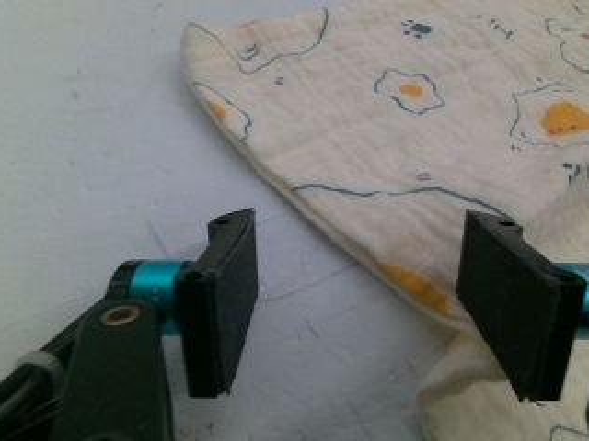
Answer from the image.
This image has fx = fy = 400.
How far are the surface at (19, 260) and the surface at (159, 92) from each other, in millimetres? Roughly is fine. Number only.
72
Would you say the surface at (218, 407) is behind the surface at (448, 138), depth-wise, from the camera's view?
No.
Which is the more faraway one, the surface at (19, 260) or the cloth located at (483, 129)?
cloth located at (483, 129)
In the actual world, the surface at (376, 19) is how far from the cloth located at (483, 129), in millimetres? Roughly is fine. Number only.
76
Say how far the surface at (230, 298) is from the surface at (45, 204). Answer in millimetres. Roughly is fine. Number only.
73
